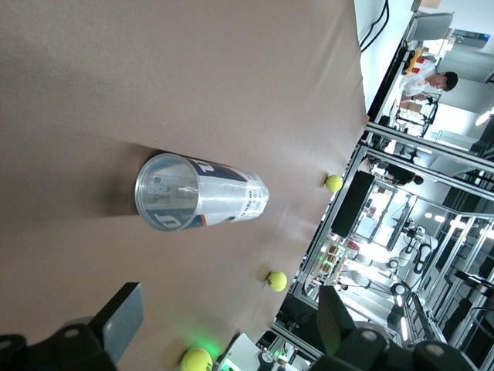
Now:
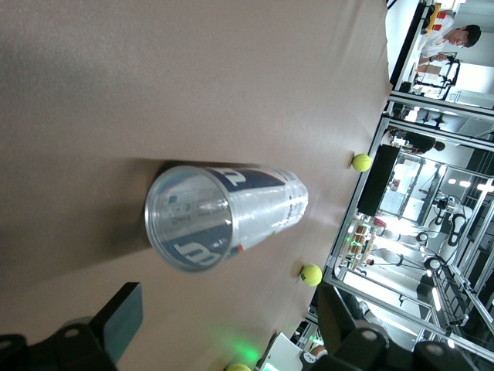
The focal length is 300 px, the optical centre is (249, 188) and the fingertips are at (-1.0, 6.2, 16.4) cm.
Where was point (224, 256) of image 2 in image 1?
[188, 222]
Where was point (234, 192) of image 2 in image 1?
[202, 175]
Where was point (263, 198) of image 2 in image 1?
[226, 187]
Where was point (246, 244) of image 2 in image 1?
[209, 219]
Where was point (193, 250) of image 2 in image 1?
[168, 220]
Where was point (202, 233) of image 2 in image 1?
[177, 210]
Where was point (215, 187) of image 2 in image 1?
[191, 175]
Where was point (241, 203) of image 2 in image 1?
[207, 186]
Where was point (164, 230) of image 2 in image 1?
[148, 202]
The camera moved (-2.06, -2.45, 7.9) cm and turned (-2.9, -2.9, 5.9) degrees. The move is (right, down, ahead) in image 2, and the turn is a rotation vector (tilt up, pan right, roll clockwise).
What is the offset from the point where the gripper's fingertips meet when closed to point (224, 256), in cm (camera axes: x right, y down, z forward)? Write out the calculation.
Match in image 1: (188, 222)
Lens distortion: small
Without the rotation = (188, 222) rotated by (2.9, 2.9, -5.9) degrees = (207, 212)
Disparity in y = 212 - 256 = -44 px
Pixels from centre = 212 - 188 = 24 px
Depth = (focal length * move down - pixels from centre * move ahead) / disparity = (300 * (-2.45) - 24 * 7.9) / (-44) = (-735 - 189.6) / (-44) = -924.6 / (-44) = 21.0 cm
Right of the camera = (x - centre x) * depth / focal length = (224 - 249) * 21.0 / 300 = -1.8 cm
Down from the camera = (y - centre y) * depth / focal length = (256 - 188) * 21.0 / 300 = 4.8 cm
Offset = (right, down, depth) - fingertips = (-1.8, 4.8, 21.0) - (-1.0, 6.2, 16.4) = (-0.8, -1.4, 4.6) cm
Between the fingers? no
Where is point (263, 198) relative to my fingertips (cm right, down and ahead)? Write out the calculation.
Match in image 1: (226, 187)
Lens distortion: small
Without the rotation = (226, 187) rotated by (2.9, 2.9, -5.9) degrees = (240, 173)
Disparity in y = 173 - 198 = -25 px
Pixels from centre = 173 - 188 = -15 px
Depth = (focal length * move down - pixels from centre * move ahead) / disparity = (300 * (-2.45) - (-15) * 7.9) / (-25) = (-735 - (-118.5)) / (-25) = -616.5 / (-25) = 24.7 cm
Right of the camera = (x - centre x) * depth / focal length = (263 - 249) * 24.7 / 300 = 1.2 cm
Down from the camera = (y - centre y) * depth / focal length = (198 - 188) * 24.7 / 300 = 0.8 cm
Offset = (right, down, depth) - fingertips = (1.2, 0.8, 24.7) - (-1.0, 6.2, 16.4) = (2.2, -5.4, 8.3) cm
Between the fingers? no
